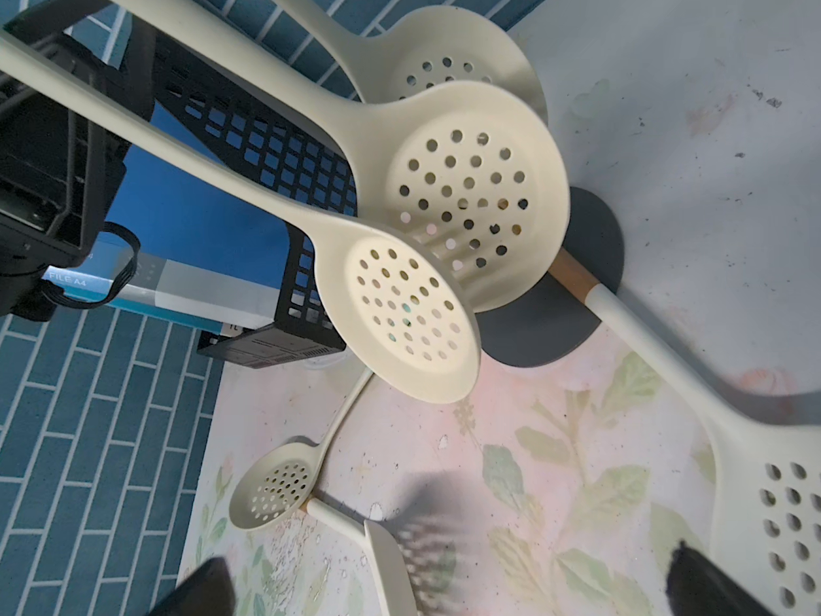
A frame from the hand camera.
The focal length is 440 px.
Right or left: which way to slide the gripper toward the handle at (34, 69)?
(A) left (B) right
A
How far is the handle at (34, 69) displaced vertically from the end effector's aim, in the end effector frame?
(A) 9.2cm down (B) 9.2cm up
B
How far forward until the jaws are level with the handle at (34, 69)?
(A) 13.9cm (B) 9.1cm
B
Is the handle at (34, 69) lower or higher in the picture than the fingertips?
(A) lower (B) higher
B
